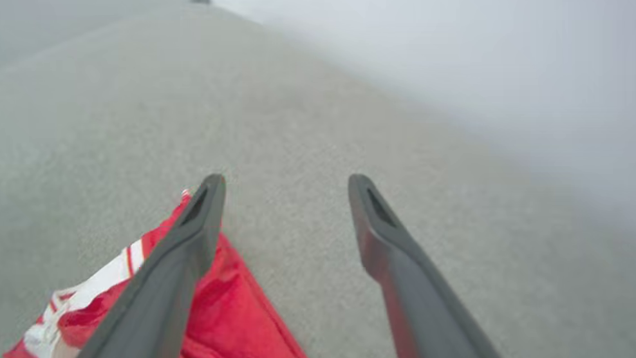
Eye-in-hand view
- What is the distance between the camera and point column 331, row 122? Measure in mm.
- Its depth is about 369 millimeters.
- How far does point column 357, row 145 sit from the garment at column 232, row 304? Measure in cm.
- About 20.5 centimeters, straight-line.
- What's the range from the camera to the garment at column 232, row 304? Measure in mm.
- 229 millimeters, roughly.
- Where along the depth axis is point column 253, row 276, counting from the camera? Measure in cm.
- That's 24.5 centimeters.
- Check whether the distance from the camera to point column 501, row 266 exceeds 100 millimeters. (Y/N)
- Y
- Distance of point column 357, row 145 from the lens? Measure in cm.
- Close to 34.8 centimeters.
